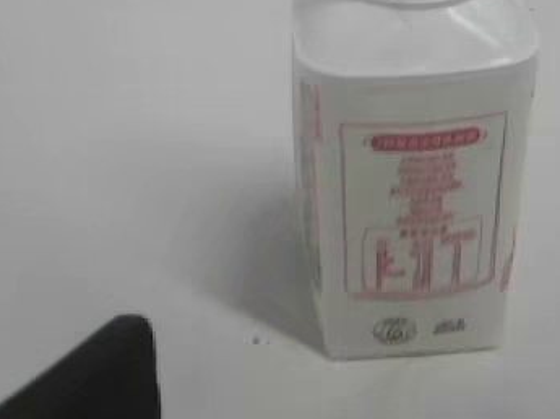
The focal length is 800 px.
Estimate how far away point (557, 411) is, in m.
0.233
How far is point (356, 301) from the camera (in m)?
0.230
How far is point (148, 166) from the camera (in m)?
0.313
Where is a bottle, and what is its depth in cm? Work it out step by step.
Pixel: (416, 44)
Edges: (294, 110), (529, 110)
Size in the image = 529 - 294 = 235 px
True size: about 6.0 cm
Distance from the camera = focal length * true size / size in the image = 800 * 6.0 / 235 = 20.4 cm
